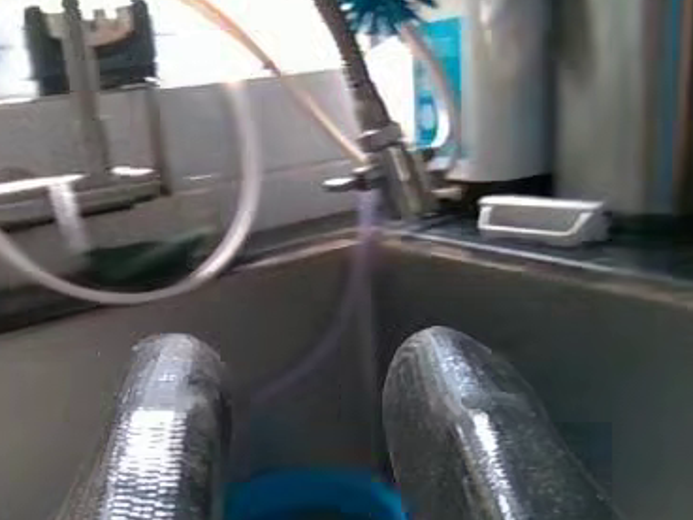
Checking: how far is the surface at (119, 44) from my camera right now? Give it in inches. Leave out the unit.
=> 21.1
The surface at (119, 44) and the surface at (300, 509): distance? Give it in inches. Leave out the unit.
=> 14.4
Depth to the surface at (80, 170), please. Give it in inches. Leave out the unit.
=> 19.5
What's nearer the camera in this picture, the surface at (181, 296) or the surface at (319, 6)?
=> surface at (319, 6)
